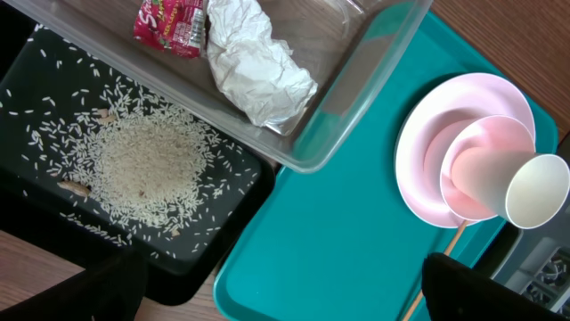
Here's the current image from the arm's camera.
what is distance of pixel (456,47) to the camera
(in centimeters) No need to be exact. 32cm
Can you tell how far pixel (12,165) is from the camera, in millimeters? 278mm
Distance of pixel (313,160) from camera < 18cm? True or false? False
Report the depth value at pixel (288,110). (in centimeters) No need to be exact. 28cm
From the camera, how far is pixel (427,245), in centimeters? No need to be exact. 38cm
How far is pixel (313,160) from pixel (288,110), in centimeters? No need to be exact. 7cm
